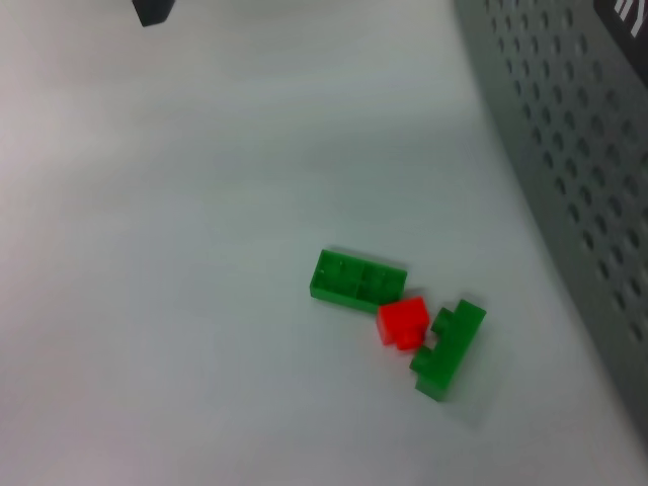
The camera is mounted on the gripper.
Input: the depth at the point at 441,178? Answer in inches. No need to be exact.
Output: Approx. 10 in
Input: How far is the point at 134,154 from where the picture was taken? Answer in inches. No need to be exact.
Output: Approx. 10 in
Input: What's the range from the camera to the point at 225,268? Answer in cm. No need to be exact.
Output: Approx. 23 cm
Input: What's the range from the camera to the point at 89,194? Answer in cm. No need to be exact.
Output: Approx. 24 cm
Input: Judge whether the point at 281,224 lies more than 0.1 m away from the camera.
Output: Yes
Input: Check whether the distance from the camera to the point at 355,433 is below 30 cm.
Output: Yes
